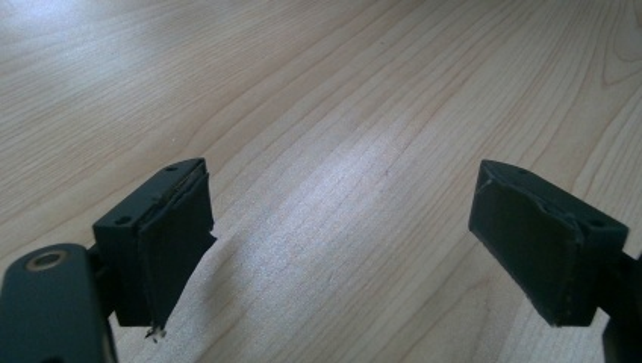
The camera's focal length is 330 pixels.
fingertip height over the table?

0.8 inches

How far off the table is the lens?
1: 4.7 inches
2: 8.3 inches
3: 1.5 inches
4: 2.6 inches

1

